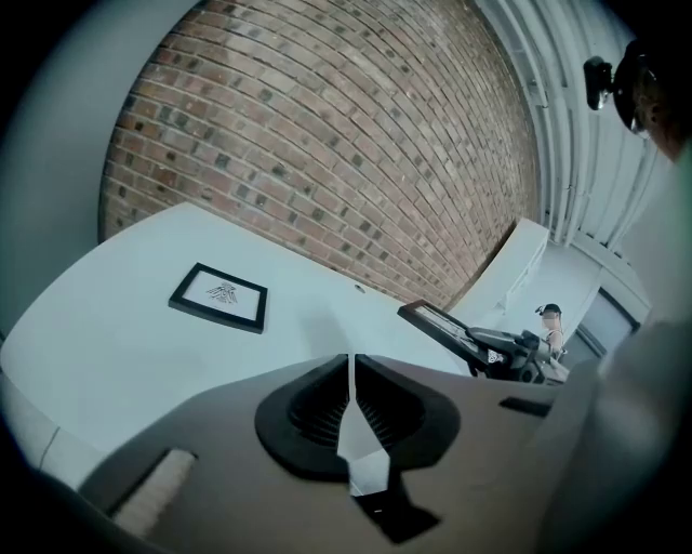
Input: how far is point [363, 229] from point [337, 194] in real life
Output: The distance separating point [337, 194] and point [363, 229] is roughly 18.5 centimeters.
Input: Depth reading at point [359, 193]?
Output: Measured from the camera, point [359, 193] is 57.5 centimeters away.
Input: Estimate how far from the lens point [372, 240] is.
Output: The distance between the lens and point [372, 240] is 71.3 centimeters.
Input: Is point [454, 145] more distant from the camera than 30 centimeters? Reply YES or NO.
Output: YES.
Input: For my depth test, please say which of point [337, 194] and point [496, 215] is the farther object.
Output: Looking at point [337, 194] and point [496, 215], the one further back is point [496, 215].
Input: How far does point [363, 229] lie from the point of view of this shot?
Output: Along the camera's viewing axis, point [363, 229] is 66.9 centimeters out.
Input: What distance separates point [388, 129] from point [454, 145]?
Output: Straight-line distance, point [388, 129] to point [454, 145]: 36.7 centimeters.
Input: In the actual world, point [496, 215] is how far from point [372, 240]?
Output: The vector from point [496, 215] to point [372, 240] has a length of 105.4 centimeters.
